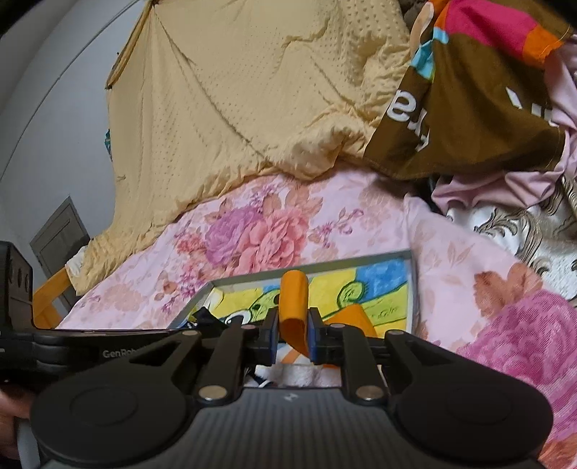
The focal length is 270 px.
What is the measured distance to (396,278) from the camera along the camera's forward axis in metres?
0.301

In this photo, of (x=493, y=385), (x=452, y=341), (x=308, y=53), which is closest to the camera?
(x=493, y=385)

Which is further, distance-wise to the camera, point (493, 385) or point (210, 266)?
point (210, 266)

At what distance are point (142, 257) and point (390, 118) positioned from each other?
0.628 meters

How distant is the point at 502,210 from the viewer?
0.775 feet

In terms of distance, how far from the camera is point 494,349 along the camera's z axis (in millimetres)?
152

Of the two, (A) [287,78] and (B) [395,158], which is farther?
(A) [287,78]

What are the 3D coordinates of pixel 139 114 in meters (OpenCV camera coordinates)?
(-0.631, -0.556, 0.865)

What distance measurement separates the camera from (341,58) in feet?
1.823

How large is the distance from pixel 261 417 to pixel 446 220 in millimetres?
310

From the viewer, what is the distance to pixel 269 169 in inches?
22.63

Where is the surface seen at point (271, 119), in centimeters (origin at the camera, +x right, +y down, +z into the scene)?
(-5.3, -32.8, 61.4)

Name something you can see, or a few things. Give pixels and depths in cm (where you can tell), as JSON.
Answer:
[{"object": "tray", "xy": [310, 267]}, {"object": "orange sock", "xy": [294, 303], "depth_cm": 13.8}, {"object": "grey wall", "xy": [47, 119]}, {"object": "dark sock", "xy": [206, 318]}]

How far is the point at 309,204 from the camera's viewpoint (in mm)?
494

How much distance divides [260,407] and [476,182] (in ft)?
1.087

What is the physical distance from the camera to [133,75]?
0.833 meters

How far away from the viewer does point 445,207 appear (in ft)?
1.027

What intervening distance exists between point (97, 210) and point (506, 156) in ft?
5.477
